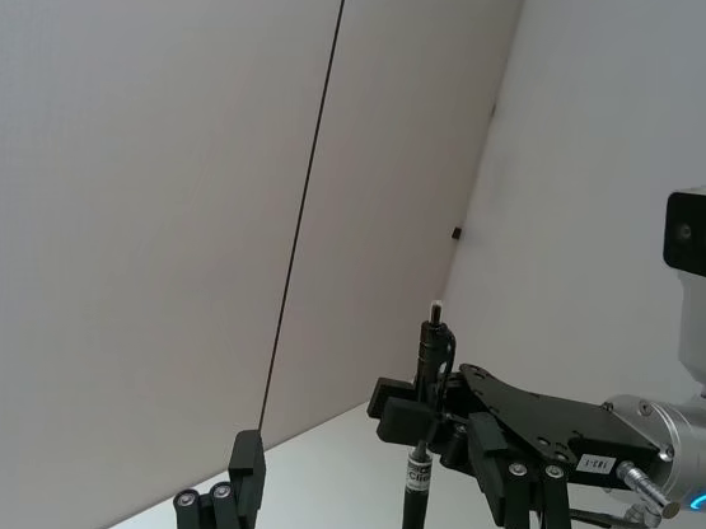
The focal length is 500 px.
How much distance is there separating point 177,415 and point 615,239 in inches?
24.26

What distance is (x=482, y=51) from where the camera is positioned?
2.394ft

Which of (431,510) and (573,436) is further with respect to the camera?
(431,510)

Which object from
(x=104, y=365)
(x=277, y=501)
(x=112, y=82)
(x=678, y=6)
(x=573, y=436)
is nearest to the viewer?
(x=573, y=436)

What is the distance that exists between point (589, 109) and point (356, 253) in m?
0.41

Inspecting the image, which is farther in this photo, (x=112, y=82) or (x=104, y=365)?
(x=104, y=365)

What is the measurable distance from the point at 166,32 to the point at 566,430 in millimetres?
332

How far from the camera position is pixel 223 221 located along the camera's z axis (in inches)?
16.14

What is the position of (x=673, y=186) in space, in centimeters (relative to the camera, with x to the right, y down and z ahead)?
(42.6, -10.4, 66.7)

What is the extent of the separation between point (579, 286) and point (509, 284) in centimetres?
10.4

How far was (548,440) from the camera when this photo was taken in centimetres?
22.3

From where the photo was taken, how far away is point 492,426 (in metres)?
0.17

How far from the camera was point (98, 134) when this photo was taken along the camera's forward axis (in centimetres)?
30.5

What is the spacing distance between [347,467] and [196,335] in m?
0.27

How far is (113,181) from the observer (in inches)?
12.67

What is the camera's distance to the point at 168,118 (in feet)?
1.12

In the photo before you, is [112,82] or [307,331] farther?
[307,331]

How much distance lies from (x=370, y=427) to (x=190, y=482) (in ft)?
0.91

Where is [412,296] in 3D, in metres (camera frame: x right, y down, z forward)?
(0.092, 0.050, 0.773)

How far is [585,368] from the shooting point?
741 millimetres

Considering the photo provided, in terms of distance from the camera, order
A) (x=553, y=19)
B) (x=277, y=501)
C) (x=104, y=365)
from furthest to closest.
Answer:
(x=553, y=19), (x=277, y=501), (x=104, y=365)

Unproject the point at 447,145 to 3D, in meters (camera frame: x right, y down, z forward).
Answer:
(0.135, -0.170, 0.722)

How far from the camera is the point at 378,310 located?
2.263 feet
